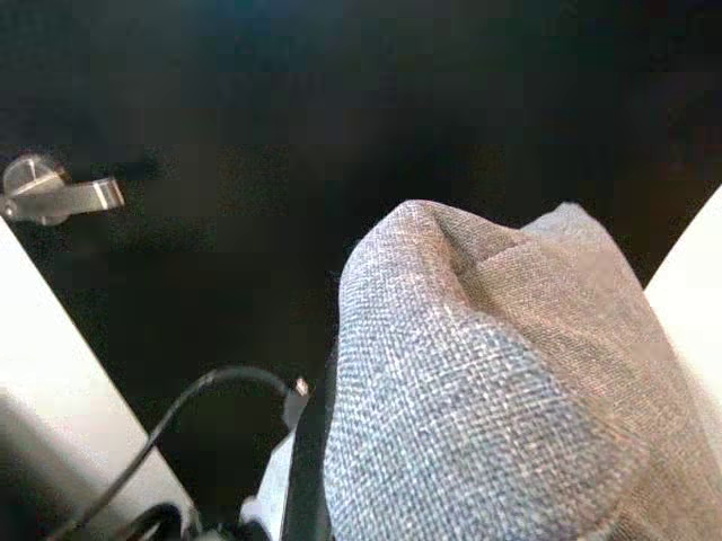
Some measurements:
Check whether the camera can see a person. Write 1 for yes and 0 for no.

0

How far is the bunched fabric at (496, 384) from where the picture was taken? Round it. Answer can't see it if you can't see it.

6 cm

Does the camera see point (405, 500) at a greater distance than point (465, 220)? Write 1 for yes and 0 for no.

0

